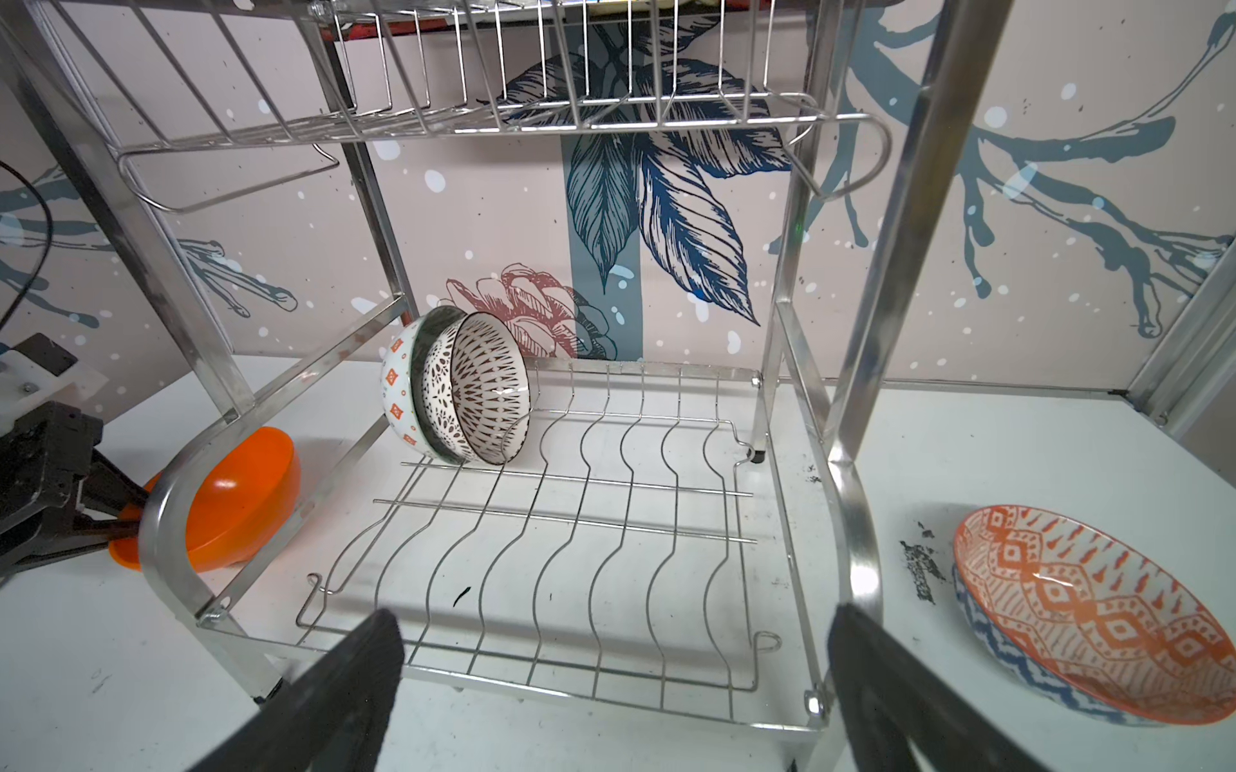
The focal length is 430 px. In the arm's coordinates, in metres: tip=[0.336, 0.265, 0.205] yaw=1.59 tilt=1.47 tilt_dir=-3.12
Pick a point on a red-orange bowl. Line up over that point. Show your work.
Red-orange bowl: pixel (1096, 615)
Going straight down, the gripper lands: below the picture
Error right in the picture ≈ 0.297 m
Error up in the picture ≈ 0.094 m
Picture right, in the arm's axes = (cos(yaw), sin(yaw)) = (cos(1.59), sin(1.59)) = (-0.019, 1.000)
Picture up, in the arm's axes = (-sin(yaw), cos(yaw)) = (-1.000, -0.019)
Move = error right × picture right + error up × picture up = 0.297 × (-0.019, 1.000) + 0.094 × (-1.000, -0.019) = (-0.100, 0.295) m
Target = tip + move = (0.336, 0.265) + (-0.100, 0.295) = (0.236, 0.560) m
Length of the move = √((-0.100)² + 0.295²) = 0.311 m
Lined up before the move (within 0.02 m)? 0.311 ≥ 0.02, so no
